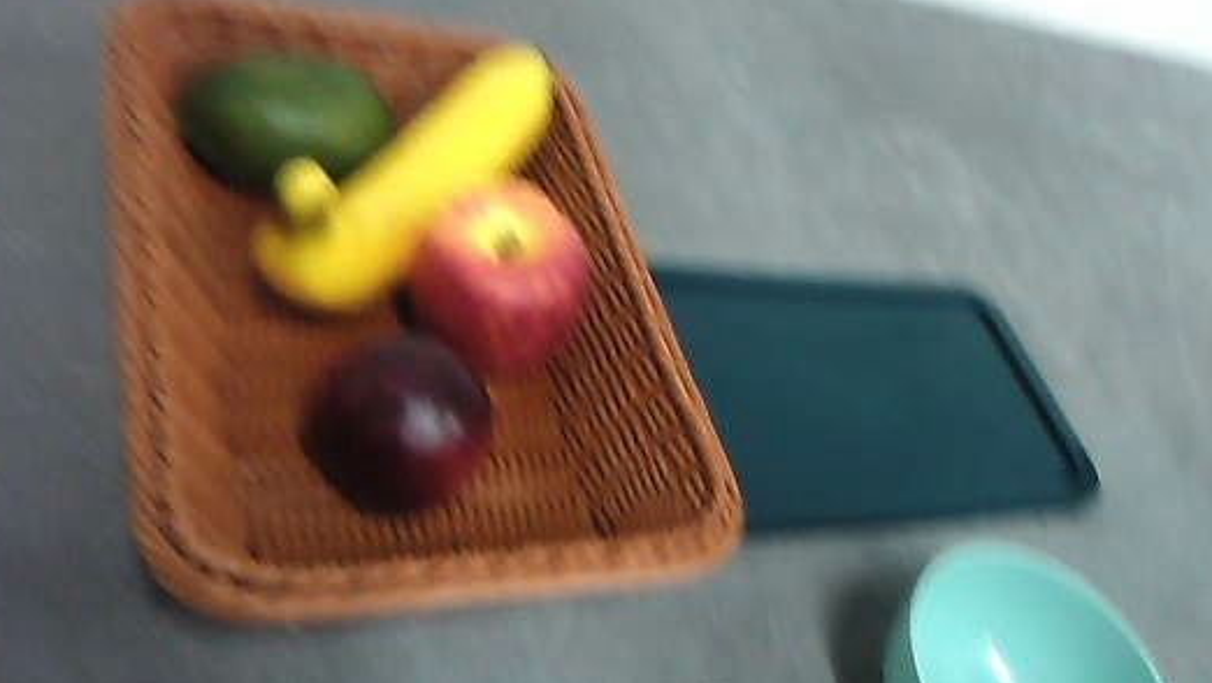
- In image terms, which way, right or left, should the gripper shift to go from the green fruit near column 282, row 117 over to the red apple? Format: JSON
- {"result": "right"}
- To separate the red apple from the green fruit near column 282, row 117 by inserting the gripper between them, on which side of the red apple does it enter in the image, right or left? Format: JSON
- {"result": "left"}
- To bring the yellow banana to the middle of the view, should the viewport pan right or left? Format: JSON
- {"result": "left"}
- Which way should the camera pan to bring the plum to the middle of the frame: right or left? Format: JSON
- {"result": "left"}
